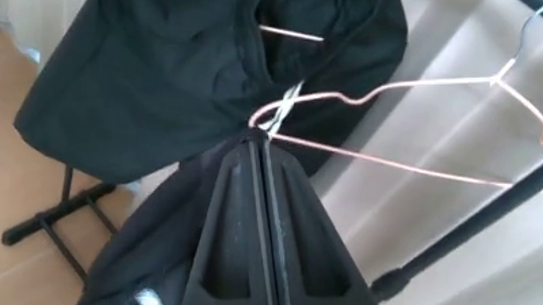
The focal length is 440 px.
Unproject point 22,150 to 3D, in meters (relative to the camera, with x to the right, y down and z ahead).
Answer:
(-0.853, -0.008, 1.454)

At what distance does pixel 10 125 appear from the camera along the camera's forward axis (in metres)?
1.495

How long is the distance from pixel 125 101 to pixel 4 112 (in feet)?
3.754

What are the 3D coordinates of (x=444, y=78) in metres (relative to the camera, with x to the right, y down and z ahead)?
(0.249, -0.106, 0.676)

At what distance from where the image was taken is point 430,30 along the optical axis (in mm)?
674

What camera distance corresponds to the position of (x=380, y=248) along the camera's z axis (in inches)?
35.87

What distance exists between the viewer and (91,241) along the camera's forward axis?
1343 mm

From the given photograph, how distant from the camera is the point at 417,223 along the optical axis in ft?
2.720

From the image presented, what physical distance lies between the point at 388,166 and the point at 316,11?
12.63 inches

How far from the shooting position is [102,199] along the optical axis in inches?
57.20

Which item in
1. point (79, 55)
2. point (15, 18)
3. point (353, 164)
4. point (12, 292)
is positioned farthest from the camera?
point (15, 18)

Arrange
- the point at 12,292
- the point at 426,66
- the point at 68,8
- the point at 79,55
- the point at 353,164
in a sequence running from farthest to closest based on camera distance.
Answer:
the point at 68,8 > the point at 12,292 > the point at 353,164 > the point at 426,66 > the point at 79,55

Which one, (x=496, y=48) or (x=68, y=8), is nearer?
(x=496, y=48)

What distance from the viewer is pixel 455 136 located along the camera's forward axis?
77.2 cm

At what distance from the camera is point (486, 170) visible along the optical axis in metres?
0.714

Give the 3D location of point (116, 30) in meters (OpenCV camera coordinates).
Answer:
(-0.200, -0.158, 0.569)

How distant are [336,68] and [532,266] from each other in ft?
1.517

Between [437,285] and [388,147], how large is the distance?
31.1 cm

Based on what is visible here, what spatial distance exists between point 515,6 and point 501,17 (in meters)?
0.019

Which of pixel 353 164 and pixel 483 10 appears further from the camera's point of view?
pixel 353 164

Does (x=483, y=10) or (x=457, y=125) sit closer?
(x=483, y=10)

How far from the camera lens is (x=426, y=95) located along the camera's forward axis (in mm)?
702

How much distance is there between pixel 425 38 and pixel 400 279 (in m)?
0.349
